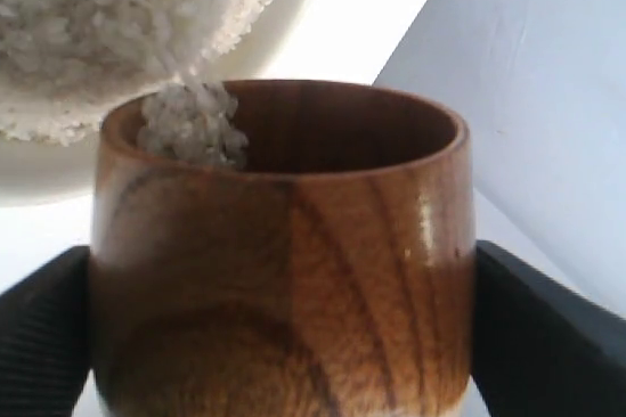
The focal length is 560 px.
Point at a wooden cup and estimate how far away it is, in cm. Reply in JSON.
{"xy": [281, 303], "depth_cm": 7.7}
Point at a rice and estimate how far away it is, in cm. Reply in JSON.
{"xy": [50, 17], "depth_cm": 12.6}
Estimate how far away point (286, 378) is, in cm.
7.8
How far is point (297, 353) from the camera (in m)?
0.08
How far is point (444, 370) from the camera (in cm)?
9.0
